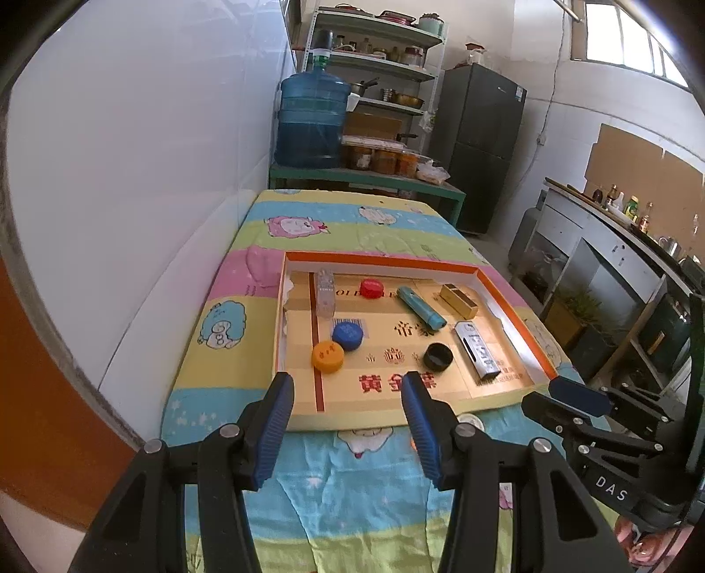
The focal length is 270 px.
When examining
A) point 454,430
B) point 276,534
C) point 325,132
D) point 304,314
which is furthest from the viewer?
point 325,132

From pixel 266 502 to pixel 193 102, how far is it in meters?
0.366

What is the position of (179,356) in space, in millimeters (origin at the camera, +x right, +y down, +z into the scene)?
(-170, 48, 229)

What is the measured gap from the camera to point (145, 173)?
144 millimetres

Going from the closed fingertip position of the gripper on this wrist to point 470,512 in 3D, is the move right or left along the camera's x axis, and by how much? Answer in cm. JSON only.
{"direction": "right", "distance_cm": 2.8}

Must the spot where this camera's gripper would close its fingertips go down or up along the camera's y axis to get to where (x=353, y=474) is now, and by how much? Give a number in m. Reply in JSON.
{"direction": "down", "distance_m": 0.089}

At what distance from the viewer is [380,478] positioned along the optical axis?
17.5 cm

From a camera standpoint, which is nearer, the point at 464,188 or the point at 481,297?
the point at 481,297

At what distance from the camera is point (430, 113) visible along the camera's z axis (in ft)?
5.337

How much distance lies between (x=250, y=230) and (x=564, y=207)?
4.828 ft

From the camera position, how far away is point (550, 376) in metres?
0.246

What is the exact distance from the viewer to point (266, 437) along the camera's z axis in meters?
0.076

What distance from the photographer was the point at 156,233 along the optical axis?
181 mm

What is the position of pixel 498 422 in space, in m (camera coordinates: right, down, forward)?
(0.147, 0.113, 0.220)

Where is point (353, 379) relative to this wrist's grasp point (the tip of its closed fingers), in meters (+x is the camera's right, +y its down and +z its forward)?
(0.004, 0.031, 0.112)

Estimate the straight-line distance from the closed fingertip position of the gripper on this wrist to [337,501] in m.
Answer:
0.106

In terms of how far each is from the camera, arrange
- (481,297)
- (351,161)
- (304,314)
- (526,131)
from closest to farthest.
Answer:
(304,314)
(481,297)
(351,161)
(526,131)

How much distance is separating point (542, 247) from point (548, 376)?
1.446 m

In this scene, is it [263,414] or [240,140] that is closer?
[263,414]

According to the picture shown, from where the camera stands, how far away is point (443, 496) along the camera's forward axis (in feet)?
0.540

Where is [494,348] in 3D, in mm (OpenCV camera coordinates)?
(183, 51, 303)

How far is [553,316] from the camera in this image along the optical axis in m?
1.143

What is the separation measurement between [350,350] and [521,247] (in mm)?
1816

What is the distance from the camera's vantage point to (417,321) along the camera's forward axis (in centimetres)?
31.4

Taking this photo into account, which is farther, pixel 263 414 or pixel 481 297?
pixel 481 297

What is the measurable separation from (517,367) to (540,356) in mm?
33

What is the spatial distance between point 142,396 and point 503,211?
103.19 inches
